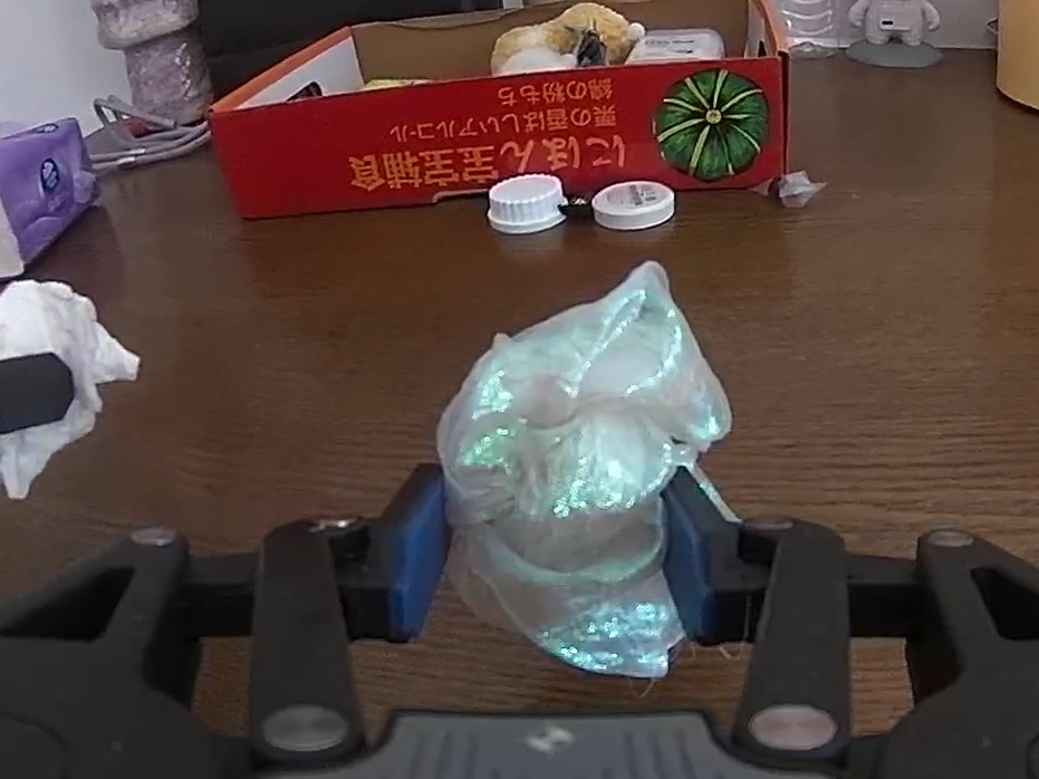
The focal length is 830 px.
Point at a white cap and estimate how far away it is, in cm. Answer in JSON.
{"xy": [528, 201], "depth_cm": 40.0}
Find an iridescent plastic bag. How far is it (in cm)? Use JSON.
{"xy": [565, 432], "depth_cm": 12.5}
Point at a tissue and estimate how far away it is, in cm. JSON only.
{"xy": [38, 317], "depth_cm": 18.9}
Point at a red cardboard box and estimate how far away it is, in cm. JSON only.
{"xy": [305, 141], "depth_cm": 44.1}
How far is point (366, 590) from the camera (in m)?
0.088
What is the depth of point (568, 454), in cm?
12.3
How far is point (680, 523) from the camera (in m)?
0.112
